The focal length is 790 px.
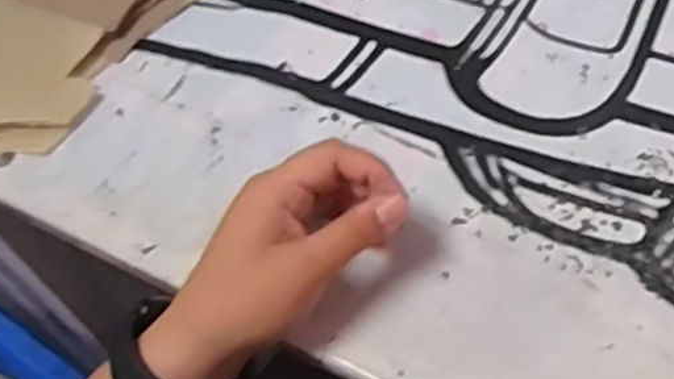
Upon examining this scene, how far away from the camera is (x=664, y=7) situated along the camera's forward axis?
0.49 m

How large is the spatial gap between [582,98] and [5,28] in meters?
0.39

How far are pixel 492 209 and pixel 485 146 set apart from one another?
0.04 metres

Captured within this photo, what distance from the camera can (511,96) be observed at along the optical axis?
476 mm

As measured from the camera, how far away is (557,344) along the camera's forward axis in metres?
0.39

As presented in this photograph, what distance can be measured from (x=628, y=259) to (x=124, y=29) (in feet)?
1.17

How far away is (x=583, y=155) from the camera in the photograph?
1.462ft

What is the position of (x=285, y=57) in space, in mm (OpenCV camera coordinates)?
(-33, -87, 516)

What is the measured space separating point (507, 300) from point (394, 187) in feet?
0.29

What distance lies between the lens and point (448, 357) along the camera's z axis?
1.301 ft

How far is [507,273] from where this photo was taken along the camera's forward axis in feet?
1.36

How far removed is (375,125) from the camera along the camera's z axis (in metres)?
0.48

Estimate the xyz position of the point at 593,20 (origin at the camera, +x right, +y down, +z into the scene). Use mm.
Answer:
(169, -111, 499)

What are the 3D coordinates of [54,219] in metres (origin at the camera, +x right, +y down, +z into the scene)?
(-0.159, 0.014, 0.476)

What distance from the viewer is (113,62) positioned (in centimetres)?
54.3

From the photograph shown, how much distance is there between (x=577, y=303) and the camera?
1.309 ft

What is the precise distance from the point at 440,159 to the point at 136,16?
0.789 ft

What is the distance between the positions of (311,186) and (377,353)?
0.298 ft
